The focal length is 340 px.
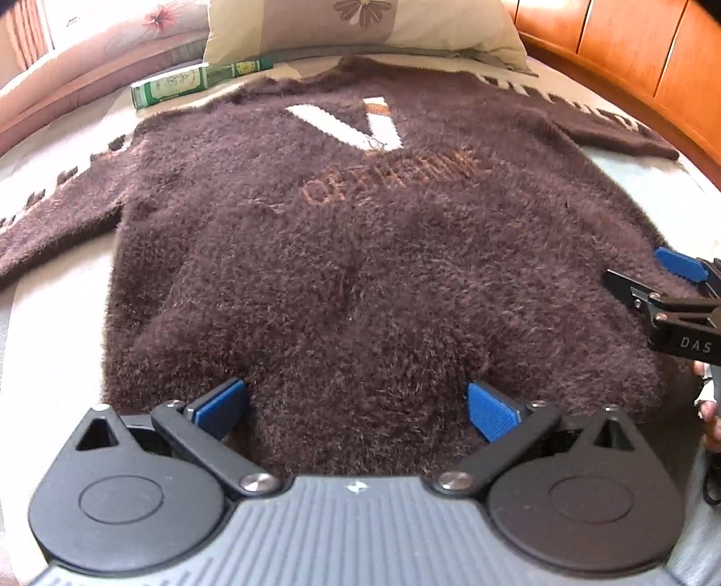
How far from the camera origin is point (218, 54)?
0.422 metres

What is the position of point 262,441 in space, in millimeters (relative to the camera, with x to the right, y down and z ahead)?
(-38, 55, 123)

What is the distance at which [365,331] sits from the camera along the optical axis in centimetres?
15.2

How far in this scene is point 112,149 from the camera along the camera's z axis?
10.89 inches

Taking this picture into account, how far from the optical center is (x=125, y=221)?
0.186m

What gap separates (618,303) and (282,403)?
203 mm

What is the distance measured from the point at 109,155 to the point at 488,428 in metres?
0.414

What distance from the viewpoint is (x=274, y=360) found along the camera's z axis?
14.4 centimetres

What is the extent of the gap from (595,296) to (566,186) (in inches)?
4.85

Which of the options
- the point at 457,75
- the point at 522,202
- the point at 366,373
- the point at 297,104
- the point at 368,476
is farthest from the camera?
the point at 457,75

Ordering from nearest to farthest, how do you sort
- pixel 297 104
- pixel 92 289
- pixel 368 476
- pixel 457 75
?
pixel 368 476 → pixel 92 289 → pixel 297 104 → pixel 457 75

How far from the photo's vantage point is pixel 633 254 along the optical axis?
0.191 metres

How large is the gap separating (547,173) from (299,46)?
0.481m

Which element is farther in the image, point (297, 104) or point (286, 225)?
point (297, 104)

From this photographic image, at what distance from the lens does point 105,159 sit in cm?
26.1

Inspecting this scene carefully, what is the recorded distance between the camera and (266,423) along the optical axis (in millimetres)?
127

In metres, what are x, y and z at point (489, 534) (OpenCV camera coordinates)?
(0.023, 0.040, 0.045)

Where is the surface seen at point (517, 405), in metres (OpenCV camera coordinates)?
(0.052, 0.034, 0.097)

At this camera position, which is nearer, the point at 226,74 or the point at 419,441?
the point at 419,441

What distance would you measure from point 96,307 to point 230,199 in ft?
0.383

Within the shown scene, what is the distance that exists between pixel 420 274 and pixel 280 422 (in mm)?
100

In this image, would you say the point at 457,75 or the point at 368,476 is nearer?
the point at 368,476

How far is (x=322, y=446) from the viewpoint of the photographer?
123mm
